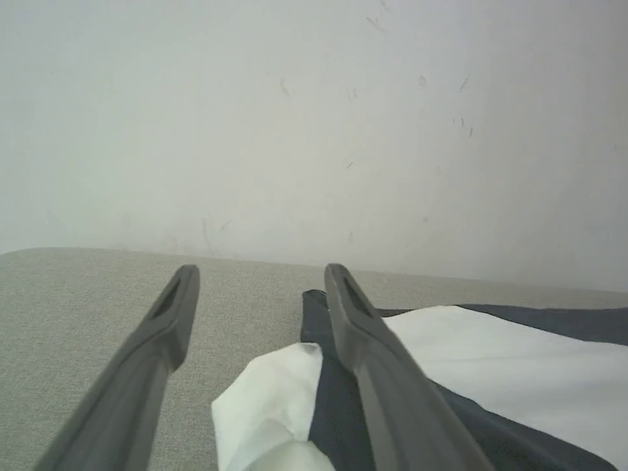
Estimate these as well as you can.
The z-distance from the camera to point x=604, y=81 is 20.5 inches.
The range offset of point x=86, y=193 beyond point x=409, y=403 is 17.5 inches.
From the viewpoint of this photo, point x=599, y=195 is 24.2 inches away.
Measured from the camera, the garment at pixel x=511, y=366 is 11.5 inches away.
The z-distance from the camera to point x=203, y=162 is 20.0 inches.
The estimated depth of point x=526, y=140 from the camera is 21.7 inches.
The picture puts point x=78, y=286 at a depth of 12.9 inches.
